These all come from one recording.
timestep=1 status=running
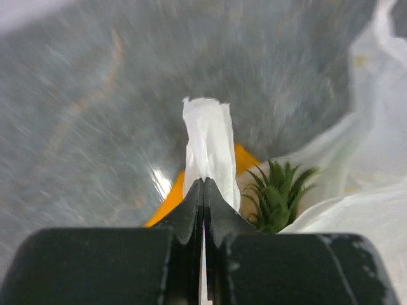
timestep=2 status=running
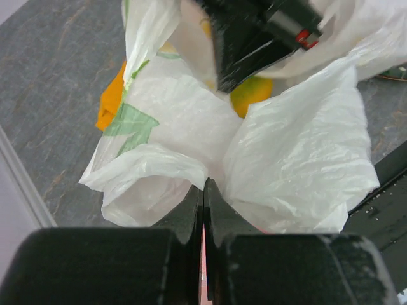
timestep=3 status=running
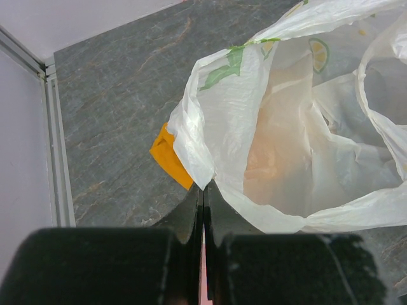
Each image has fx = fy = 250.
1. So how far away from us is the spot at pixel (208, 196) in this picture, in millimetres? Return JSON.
{"value_mm": 116}
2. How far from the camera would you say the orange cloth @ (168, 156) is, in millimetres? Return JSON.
{"value_mm": 459}
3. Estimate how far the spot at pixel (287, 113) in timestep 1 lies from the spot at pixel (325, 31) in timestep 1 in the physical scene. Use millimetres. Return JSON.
{"value_mm": 130}
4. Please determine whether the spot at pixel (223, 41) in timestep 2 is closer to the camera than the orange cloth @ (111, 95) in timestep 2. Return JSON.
{"value": true}
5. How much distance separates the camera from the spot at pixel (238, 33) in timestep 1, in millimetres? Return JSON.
{"value_mm": 341}
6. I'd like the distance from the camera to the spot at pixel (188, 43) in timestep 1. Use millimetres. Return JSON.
{"value_mm": 335}
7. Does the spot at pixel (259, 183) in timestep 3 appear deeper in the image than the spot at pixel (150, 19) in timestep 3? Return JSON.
{"value": false}
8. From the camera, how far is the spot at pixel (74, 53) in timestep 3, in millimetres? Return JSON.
{"value_mm": 599}
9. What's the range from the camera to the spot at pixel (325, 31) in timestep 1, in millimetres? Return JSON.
{"value_mm": 353}
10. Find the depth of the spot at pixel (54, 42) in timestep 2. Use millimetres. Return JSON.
{"value_mm": 513}
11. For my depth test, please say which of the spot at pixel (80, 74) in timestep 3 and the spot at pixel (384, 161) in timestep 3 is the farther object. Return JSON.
{"value": "spot at pixel (80, 74) in timestep 3"}
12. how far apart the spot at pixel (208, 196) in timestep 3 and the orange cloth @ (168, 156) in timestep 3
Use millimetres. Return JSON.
{"value_mm": 350}
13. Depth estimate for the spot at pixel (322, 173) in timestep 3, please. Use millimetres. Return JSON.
{"value_mm": 348}
